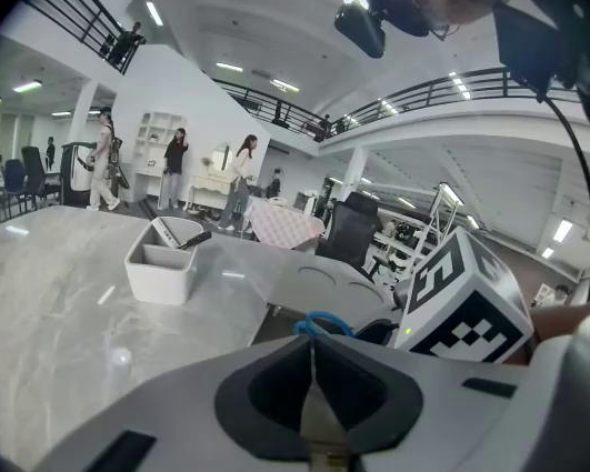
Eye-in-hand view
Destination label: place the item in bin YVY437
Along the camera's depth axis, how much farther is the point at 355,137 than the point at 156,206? Around 0.4 meters deeper.
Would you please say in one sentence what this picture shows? A wide-angle view over a dark gripper shows a shiny tabletop with a white divided holder, with people, chairs and furniture in a large indoor space with an upper balcony behind it.
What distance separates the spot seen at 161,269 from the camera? 0.2 meters from the camera.
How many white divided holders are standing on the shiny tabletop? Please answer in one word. One
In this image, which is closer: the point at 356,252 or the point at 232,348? I'd say the point at 232,348.
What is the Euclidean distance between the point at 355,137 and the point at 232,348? Best guess: 4.1 meters.
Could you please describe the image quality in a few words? Slightly soft, with wide-angle distortion
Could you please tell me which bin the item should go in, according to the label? Bin YVY437
